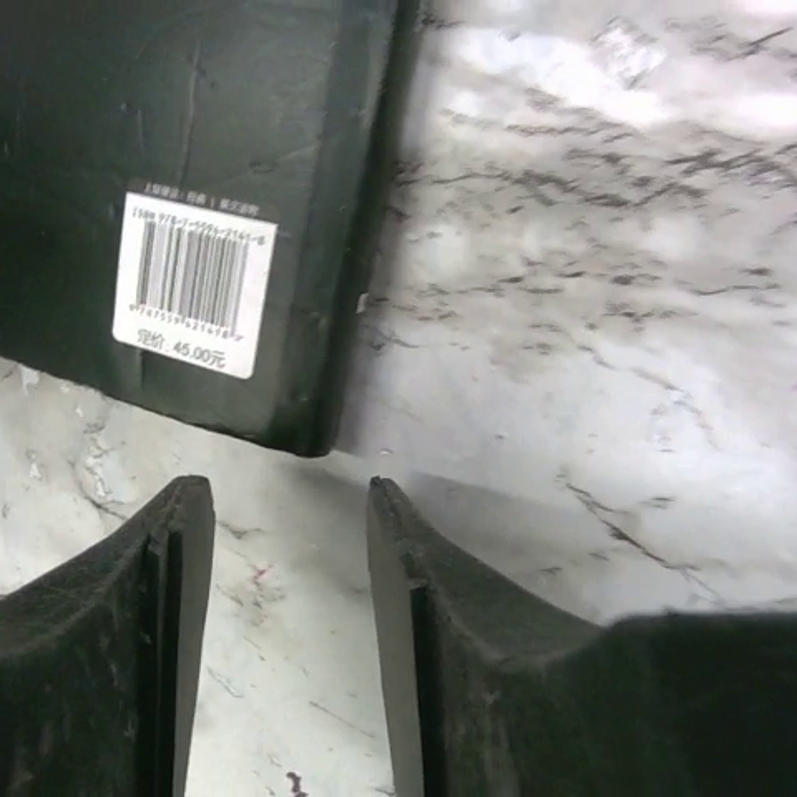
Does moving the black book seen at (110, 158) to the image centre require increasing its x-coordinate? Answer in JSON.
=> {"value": "yes"}
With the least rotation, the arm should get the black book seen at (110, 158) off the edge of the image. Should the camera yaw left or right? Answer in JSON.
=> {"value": "right"}
